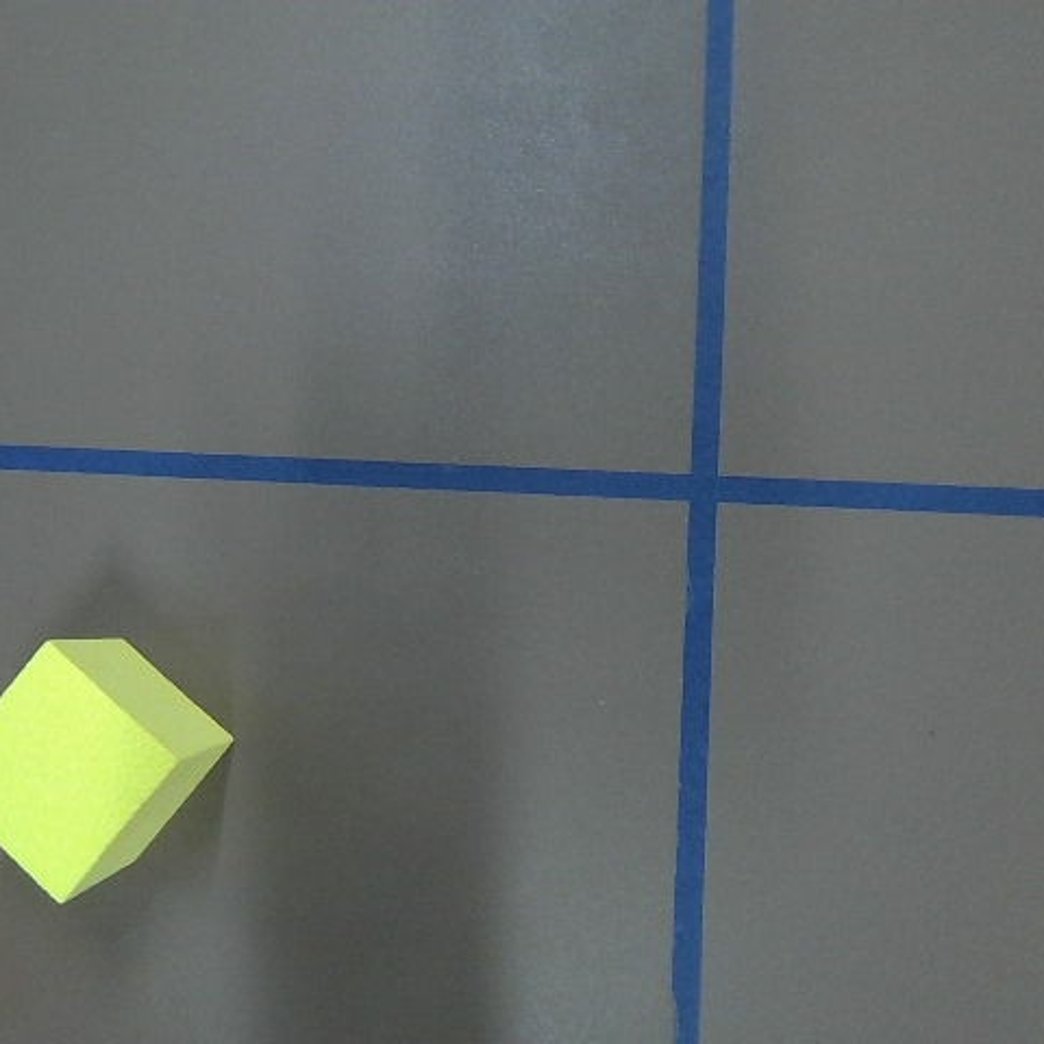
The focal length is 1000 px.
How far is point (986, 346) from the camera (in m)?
0.367
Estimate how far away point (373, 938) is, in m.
0.370
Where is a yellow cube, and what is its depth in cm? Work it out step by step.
Pixel: (90, 749)
Endpoints: (4, 847), (160, 672)
Size in pixels = sqrt((160 - 4)**2 + (847 - 672)**2) = 234 px
Actual size ~ 8.1 cm
Distance = focal length * actual size / size in pixels = 1000 * 8.1 / 234 = 34.6 cm
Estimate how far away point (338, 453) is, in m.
0.391
